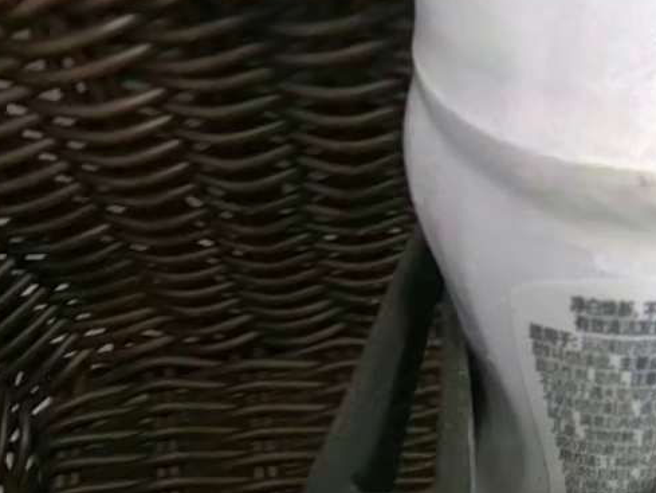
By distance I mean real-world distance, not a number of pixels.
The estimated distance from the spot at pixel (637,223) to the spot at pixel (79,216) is 13cm.
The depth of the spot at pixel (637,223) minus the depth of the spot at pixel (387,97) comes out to -9cm.
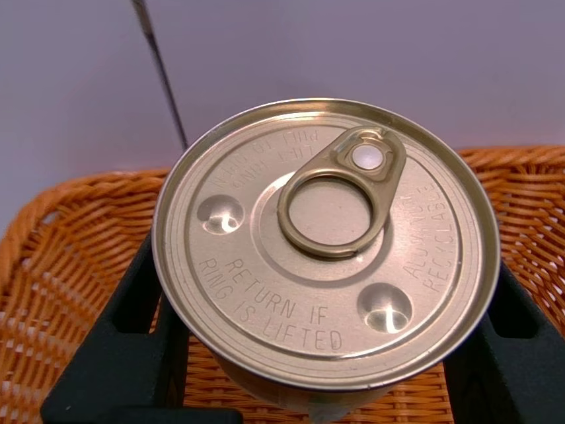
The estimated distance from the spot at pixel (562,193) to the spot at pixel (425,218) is 17cm.
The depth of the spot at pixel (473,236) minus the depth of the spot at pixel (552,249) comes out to -13cm.
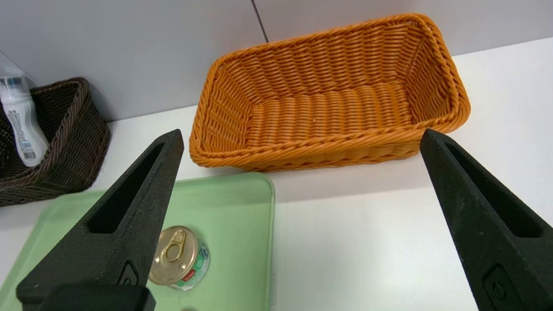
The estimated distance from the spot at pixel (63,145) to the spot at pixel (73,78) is 14cm.
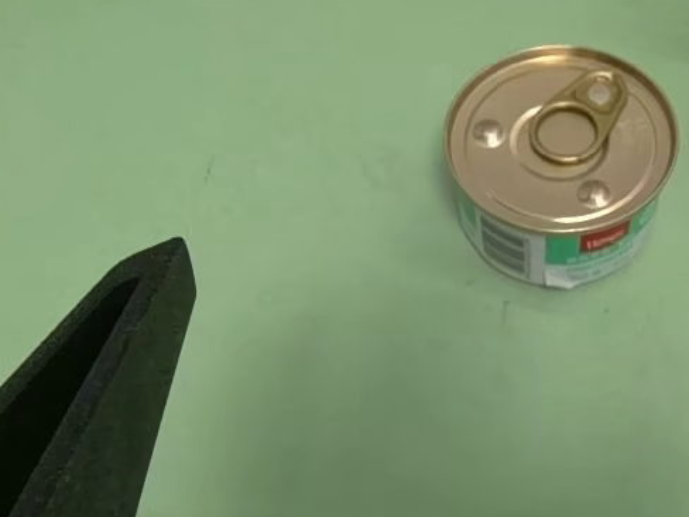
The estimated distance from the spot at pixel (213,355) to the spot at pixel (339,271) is 5cm.
